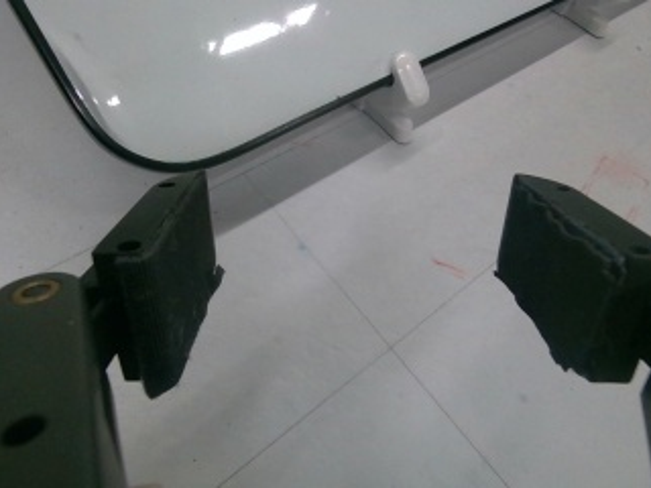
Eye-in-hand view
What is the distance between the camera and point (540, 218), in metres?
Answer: 0.095 metres
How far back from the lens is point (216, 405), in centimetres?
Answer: 13.8 centimetres
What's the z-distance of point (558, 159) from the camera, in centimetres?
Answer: 21.3 centimetres
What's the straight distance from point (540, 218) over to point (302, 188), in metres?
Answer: 0.109 metres
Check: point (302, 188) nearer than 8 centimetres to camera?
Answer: no
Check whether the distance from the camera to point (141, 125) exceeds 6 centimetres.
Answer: yes
